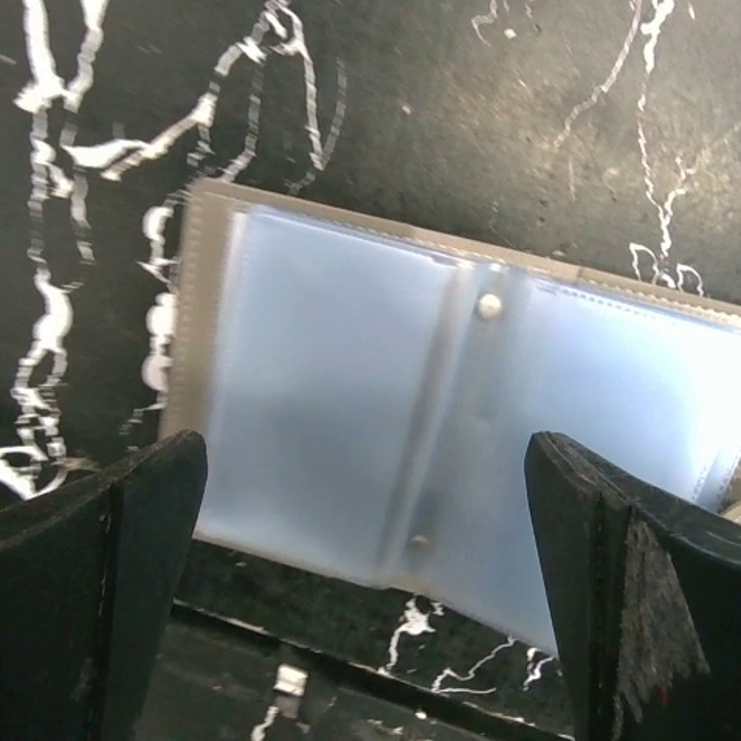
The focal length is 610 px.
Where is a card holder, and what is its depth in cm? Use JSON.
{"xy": [371, 368], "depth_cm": 16.1}
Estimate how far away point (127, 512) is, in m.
0.102
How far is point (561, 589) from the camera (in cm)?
12.1
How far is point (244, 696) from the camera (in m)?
0.207
